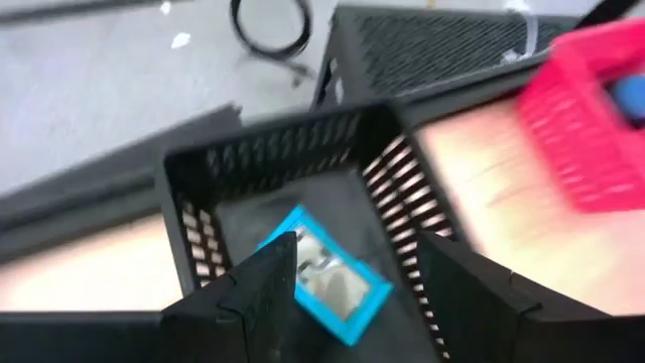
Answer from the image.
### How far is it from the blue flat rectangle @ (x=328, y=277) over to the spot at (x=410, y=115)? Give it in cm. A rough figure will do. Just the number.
11

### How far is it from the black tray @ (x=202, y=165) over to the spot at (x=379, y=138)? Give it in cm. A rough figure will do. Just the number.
9

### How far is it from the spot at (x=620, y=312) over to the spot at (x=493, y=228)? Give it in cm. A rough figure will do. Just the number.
9

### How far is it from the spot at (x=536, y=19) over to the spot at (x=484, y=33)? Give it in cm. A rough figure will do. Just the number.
14

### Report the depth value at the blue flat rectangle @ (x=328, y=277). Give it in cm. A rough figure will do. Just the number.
15

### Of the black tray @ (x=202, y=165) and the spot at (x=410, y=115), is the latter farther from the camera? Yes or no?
yes

